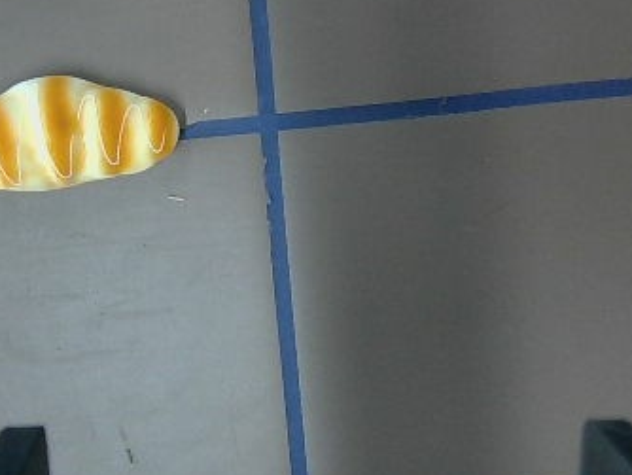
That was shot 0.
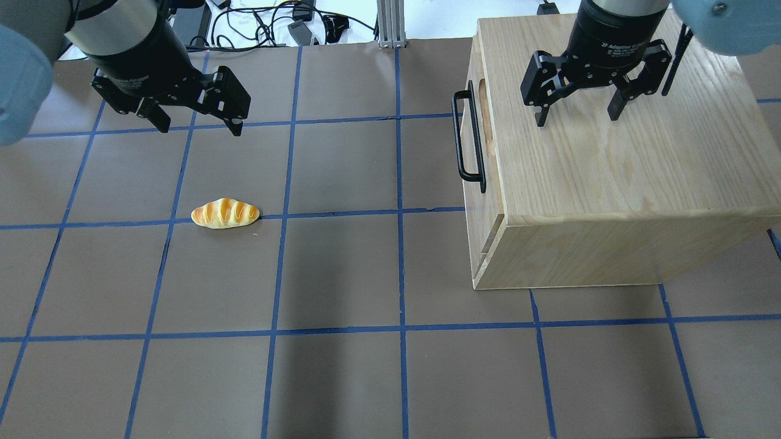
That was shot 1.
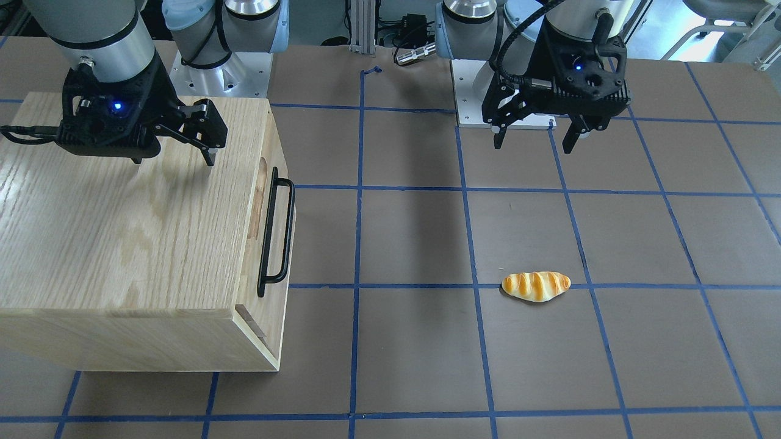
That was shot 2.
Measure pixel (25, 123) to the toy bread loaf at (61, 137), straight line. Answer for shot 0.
The 3D distance between pixel (25, 123) and the toy bread loaf at (61, 137) comes to 0.022 m.
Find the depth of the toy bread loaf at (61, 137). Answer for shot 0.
The distance from the camera to the toy bread loaf at (61, 137) is 0.472 m.
